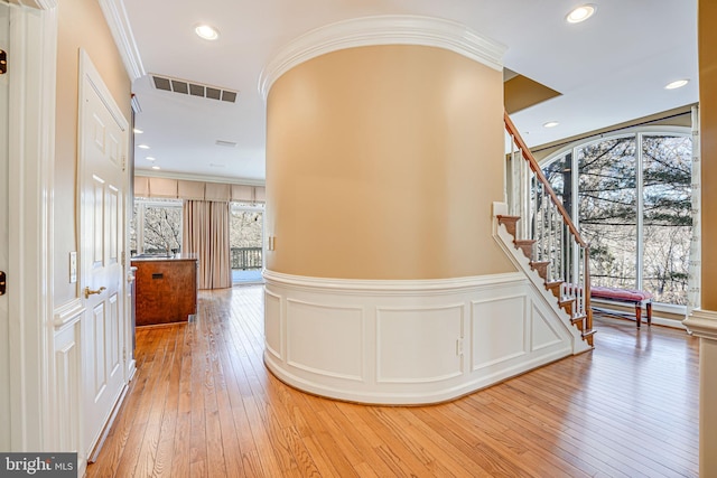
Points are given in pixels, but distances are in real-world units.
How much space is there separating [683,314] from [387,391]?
14.5 feet

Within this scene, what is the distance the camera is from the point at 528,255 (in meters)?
2.83

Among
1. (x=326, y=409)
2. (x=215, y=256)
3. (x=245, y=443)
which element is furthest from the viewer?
(x=215, y=256)

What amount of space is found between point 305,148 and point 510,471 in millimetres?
2430

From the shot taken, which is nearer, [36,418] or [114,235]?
[36,418]

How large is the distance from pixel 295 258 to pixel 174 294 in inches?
116

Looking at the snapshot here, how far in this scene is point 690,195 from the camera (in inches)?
161

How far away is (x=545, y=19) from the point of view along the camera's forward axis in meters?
2.31

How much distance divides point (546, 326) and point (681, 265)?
2.92 m

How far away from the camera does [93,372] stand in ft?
5.87

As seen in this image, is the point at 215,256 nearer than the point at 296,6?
No

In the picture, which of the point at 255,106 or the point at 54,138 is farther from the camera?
the point at 255,106

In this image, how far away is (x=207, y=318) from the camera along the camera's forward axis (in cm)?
479

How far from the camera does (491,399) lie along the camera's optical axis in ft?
7.76

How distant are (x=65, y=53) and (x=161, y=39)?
1225 millimetres

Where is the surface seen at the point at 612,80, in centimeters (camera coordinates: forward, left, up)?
(323, -260, 163)

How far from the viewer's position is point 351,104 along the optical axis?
2.33 meters

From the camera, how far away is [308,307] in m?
2.46

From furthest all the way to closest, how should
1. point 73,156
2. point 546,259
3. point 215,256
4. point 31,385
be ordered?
1. point 215,256
2. point 546,259
3. point 73,156
4. point 31,385

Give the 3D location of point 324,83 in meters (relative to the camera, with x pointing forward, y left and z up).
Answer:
(2.41, 0.26, 1.19)

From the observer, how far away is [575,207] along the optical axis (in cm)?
531

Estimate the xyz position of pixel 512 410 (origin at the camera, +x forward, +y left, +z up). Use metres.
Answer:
(2.21, -1.08, -1.20)

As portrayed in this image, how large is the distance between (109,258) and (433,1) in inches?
109
